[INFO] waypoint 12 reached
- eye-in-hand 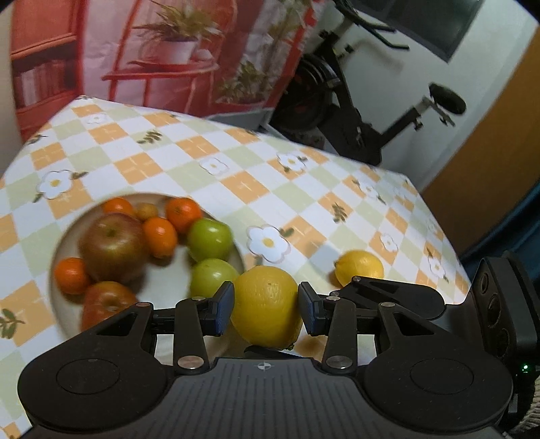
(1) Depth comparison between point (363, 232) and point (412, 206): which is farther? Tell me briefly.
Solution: From the camera's viewpoint, the farther of point (363, 232) and point (412, 206) is point (412, 206).
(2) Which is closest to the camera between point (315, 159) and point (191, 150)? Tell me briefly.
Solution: Out of point (315, 159) and point (191, 150), closest to the camera is point (191, 150).
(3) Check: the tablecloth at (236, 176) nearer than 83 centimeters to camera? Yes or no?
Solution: yes
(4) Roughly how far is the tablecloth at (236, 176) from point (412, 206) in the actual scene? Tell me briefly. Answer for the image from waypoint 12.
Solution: The Euclidean distance from the tablecloth at (236, 176) to point (412, 206) measures 44.4 centimeters.
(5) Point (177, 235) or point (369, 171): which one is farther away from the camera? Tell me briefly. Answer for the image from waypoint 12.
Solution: Between point (369, 171) and point (177, 235), the one that lies farther from the camera is point (369, 171).
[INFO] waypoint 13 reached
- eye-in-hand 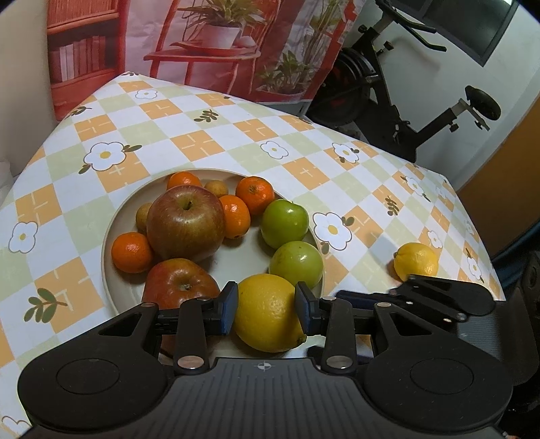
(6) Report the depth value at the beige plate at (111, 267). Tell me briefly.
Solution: Looking through the camera, the beige plate at (111, 267) is about 17.4 centimeters away.
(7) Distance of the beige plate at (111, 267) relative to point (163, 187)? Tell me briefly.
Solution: As the crow flies, point (163, 187) to the beige plate at (111, 267) is 9.6 centimeters.
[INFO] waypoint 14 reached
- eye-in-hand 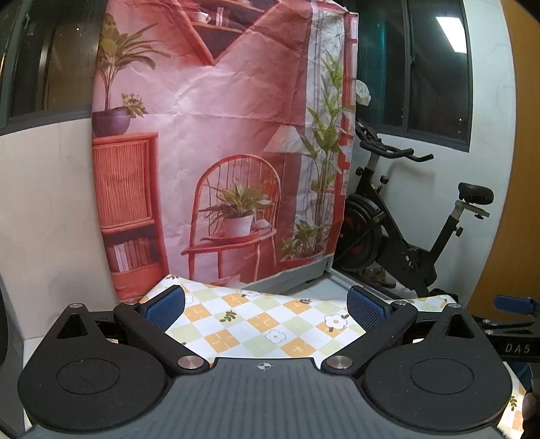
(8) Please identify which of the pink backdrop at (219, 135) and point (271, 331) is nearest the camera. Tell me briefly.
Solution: Weighing the pink backdrop at (219, 135) against point (271, 331) for camera distance, the nearer is point (271, 331).
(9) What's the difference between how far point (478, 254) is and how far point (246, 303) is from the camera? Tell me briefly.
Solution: Relative to point (246, 303), point (478, 254) is further back by 48.3 centimeters.
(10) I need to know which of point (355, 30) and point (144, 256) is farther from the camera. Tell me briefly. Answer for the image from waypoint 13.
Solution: Of point (355, 30) and point (144, 256), the one sitting further away is point (355, 30).
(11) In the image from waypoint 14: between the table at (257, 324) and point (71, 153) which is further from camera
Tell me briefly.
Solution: Looking at the table at (257, 324) and point (71, 153), the one further back is point (71, 153).
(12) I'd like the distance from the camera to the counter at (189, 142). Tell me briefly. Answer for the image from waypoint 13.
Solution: The counter at (189, 142) lies at roughly 31.5 centimeters from the camera.
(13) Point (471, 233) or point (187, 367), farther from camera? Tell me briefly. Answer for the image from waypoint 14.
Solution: As for point (471, 233) and point (187, 367), the farther away is point (471, 233).
